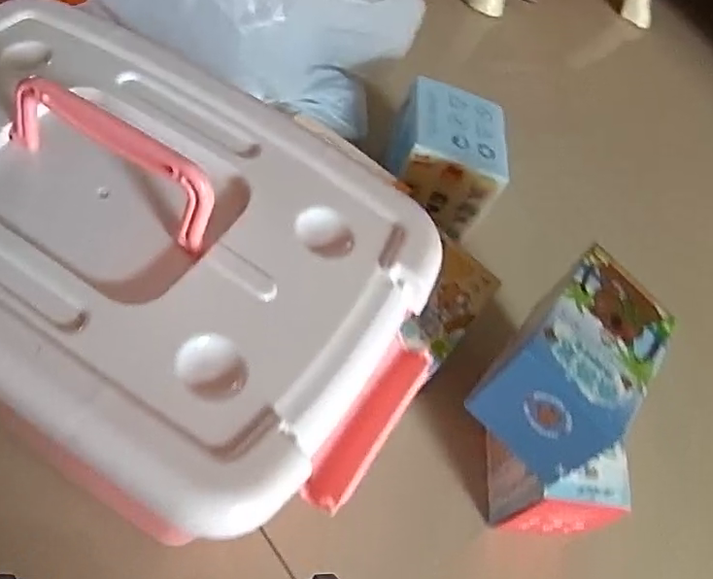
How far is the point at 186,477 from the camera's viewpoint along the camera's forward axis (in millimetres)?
242

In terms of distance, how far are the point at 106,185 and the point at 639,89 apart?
2.402ft

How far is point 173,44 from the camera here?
0.415m

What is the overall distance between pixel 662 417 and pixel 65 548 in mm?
462

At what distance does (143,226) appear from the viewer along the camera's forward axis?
0.299m

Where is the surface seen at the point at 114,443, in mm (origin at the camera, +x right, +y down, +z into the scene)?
(-85, 54, 241)

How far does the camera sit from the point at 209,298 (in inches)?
11.17

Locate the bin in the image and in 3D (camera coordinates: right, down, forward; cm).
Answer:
[124,285], at (-9.2, -0.3, 28.1)

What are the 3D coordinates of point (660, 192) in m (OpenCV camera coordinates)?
(0.327, -0.112, 0.724)

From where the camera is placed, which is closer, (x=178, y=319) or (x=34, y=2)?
(x=178, y=319)

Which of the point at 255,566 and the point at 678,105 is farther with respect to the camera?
the point at 678,105

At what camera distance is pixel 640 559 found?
47.8 cm

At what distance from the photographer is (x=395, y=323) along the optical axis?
12.66 inches

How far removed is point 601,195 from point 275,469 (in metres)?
0.528

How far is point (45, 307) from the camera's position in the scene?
26.0cm

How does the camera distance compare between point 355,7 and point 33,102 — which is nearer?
point 33,102

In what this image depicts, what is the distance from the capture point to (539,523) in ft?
1.424

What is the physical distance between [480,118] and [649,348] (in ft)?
0.707
